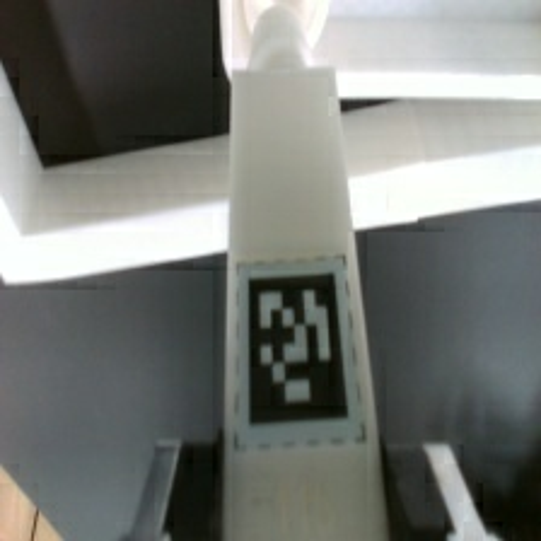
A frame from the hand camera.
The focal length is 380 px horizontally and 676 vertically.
The range from the camera to the point at column 443, row 245 is 24.9 cm.
distance from the point at column 404, row 211 to the point at column 216, row 179 is roughly 9.6 cm
The point at column 399, row 131 appears at a camera distance of 19.1 cm.
The range from the camera to the point at column 216, row 179 is 19.7 cm.
